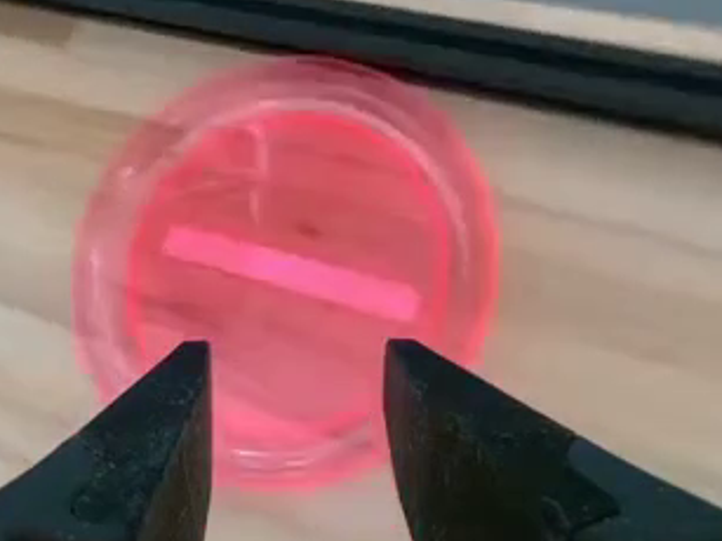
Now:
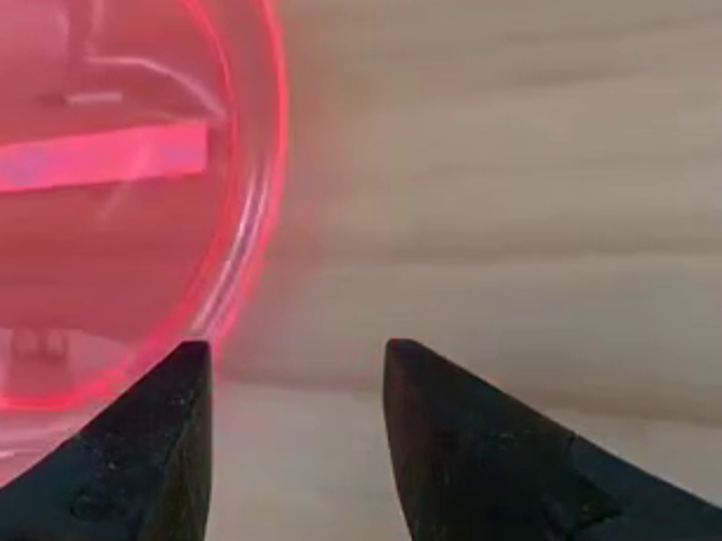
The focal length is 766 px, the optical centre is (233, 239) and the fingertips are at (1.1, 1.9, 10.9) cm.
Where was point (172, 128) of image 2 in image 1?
[394, 285]
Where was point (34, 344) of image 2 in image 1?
[259, 395]
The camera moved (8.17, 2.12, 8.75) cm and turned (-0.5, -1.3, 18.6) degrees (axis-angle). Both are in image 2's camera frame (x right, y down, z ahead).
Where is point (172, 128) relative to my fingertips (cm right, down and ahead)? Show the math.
Same point in image 1: (394, 285)
Lens distortion: small
Corrected for the turn = (394, 285) rotated by (0.5, 1.3, -18.6) degrees = (417, 222)
Disparity in x = 417 - 172 = 245 px
Pixels from centre = 417 - 233 = 184 px
Depth = (focal length · move right - pixels from centre · move ahead) / disparity = (766 · 8.17 - 184 · 8.75) / 245 = (6258.22 - 1610) / 245 = 4648.22 / 245 = 19.0 cm
Right of the camera = (x - centre x) · depth / focal length = (172 - 233) · 19.0 / 766 = -1.5 cm
Down from the camera = (y - centre y) · depth / focal length = (128 - 239) · 19.0 / 766 = -2.8 cm
Offset = (right, down, depth) - fingertips = (-1.5, -2.8, 19.0) - (1.1, 1.9, 10.9) = (-2.6, -4.7, 8.1) cm
Between the fingers? no
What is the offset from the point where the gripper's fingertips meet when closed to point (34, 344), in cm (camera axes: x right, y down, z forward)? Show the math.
Same point in image 1: (259, 395)
Lens distortion: small
Corrected for the turn = (259, 395) rotated by (0.5, 1.3, -18.6) degrees = (323, 369)
Disparity in x = 323 - 34 = 289 px
Pixels from centre = 323 - 233 = 90 px
Depth = (focal length · move right - pixels from centre · move ahead) / disparity = (766 · 8.17 - 90 · 8.75) / 289 = (6258.22 - 787.5) / 289 = 5470.72 / 289 = 18.9 cm
Right of the camera = (x - centre x) · depth / focal length = (34 - 233) · 18.9 / 766 = -4.9 cm
Down from the camera = (y - centre y) · depth / focal length = (344 - 239) · 18.9 / 766 = 2.6 cm
Offset = (right, down, depth) - fingertips = (-4.9, 2.6, 18.9) - (1.1, 1.9, 10.9) = (-6.0, 0.7, 8.0) cm
Between the fingers? no
